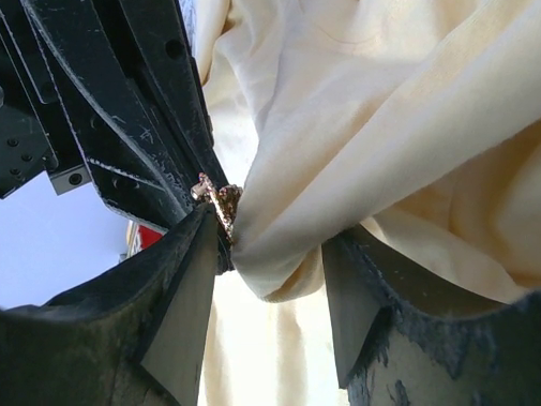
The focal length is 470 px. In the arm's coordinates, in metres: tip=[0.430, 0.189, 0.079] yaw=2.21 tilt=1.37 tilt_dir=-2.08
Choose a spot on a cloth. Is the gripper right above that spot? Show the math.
Cloth: pixel (404, 30)
Where the gripper would land: (268, 211)
Gap right in the image: about 0.002 m
Gap up in the image: about 0.077 m
Image right, in the arm's axes = (cos(yaw), sin(yaw)) = (cos(2.21), sin(2.21)) = (-0.597, 0.803)
Image up, in the arm's axes = (-sin(yaw), cos(yaw)) = (-0.803, -0.597)
Move = gap right * image right + gap up * image up = 0.002 * (-0.597, 0.803) + 0.077 * (-0.803, -0.597) = (-0.063, -0.044) m
New position = tip + move = (0.430, 0.189) + (-0.063, -0.044) = (0.367, 0.145) m
Distance to move = sqrt((-0.063)^2 + (-0.044)^2) = 0.077 m
Lined up (within 0.02 m)? 0.077 >= 0.02, so no
